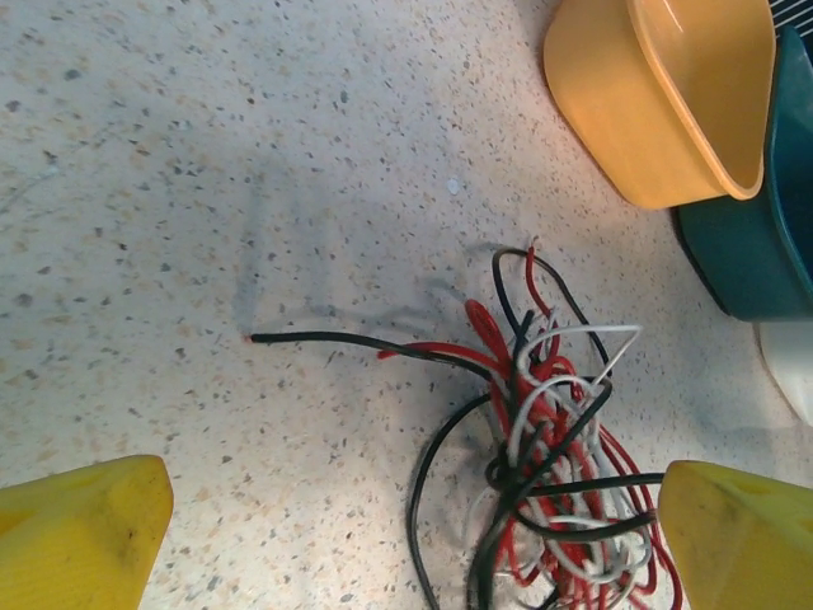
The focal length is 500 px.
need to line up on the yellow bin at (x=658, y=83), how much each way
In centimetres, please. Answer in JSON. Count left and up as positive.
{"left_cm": -12.1, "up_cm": 6.0}
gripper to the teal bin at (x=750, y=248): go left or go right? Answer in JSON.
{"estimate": "right"}
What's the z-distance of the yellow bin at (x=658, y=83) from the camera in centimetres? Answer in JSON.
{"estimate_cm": 24.4}
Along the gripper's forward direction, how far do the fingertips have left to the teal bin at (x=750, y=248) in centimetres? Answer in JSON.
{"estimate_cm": 25.0}
